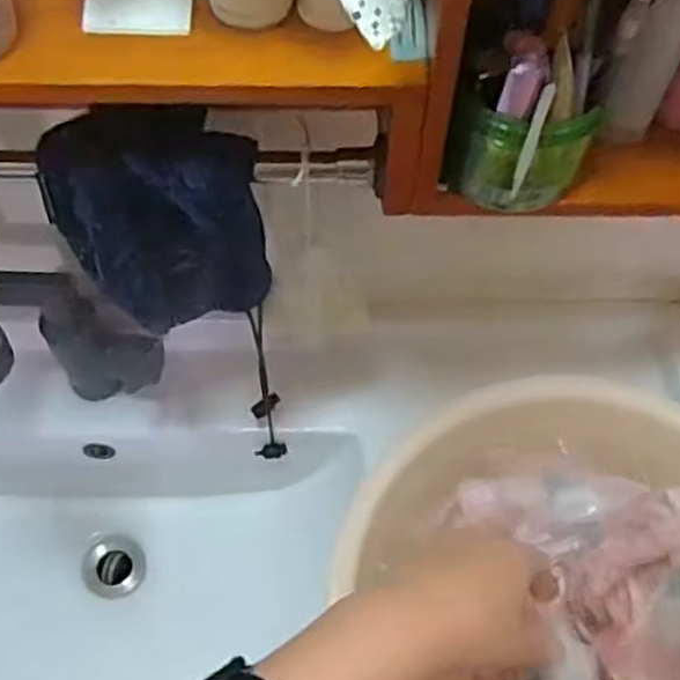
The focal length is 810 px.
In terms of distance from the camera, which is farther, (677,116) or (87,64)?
(677,116)

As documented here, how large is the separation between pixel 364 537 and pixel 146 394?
265 millimetres

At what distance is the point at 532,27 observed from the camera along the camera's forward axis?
1.464ft

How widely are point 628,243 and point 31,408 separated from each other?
585mm

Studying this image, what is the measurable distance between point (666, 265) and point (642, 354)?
89 mm

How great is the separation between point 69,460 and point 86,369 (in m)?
0.104

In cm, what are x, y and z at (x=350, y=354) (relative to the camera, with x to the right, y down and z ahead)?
(1.0, 1.4, 73.4)

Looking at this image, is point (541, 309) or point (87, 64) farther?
point (541, 309)

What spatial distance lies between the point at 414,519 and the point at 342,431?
6.31 inches

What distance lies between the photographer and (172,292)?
0.519m

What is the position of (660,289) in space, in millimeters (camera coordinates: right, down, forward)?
(311, -48, 785)

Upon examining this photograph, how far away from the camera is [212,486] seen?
2.548 ft

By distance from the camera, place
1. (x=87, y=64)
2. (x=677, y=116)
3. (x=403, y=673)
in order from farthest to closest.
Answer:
(x=677, y=116) > (x=87, y=64) > (x=403, y=673)

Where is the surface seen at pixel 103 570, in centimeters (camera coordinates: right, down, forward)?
(-23.7, 23.2, 80.5)

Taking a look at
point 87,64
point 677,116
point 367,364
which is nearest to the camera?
point 87,64

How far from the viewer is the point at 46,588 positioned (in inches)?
31.82

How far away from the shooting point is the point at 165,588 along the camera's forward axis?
82.3 centimetres

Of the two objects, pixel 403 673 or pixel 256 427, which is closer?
pixel 403 673

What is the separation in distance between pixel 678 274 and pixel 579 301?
0.306 ft

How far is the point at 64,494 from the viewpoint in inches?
31.18

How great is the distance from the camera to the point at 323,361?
74.5 cm

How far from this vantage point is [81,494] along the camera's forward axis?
0.789 metres

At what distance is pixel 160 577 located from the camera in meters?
0.822
